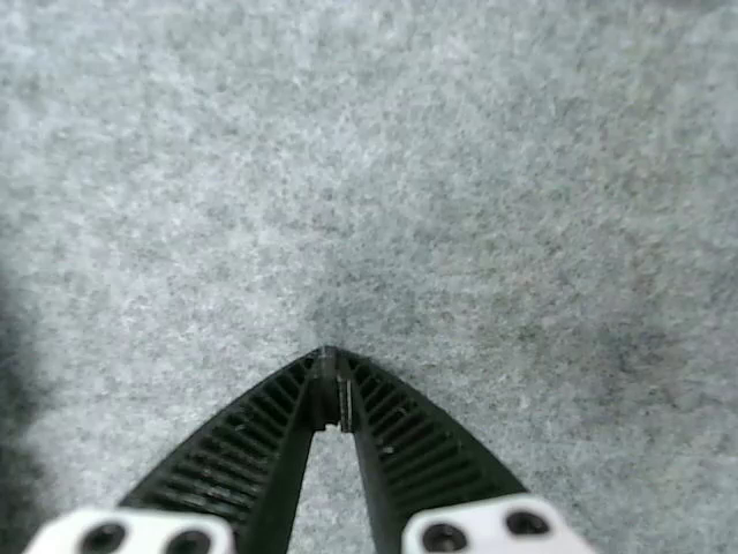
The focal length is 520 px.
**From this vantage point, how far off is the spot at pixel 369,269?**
11 centimetres

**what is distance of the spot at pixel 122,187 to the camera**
11 centimetres

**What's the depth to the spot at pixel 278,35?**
10 centimetres

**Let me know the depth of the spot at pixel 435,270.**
11 centimetres

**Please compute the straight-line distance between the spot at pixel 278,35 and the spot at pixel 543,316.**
8 centimetres

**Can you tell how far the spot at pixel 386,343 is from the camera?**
12 centimetres

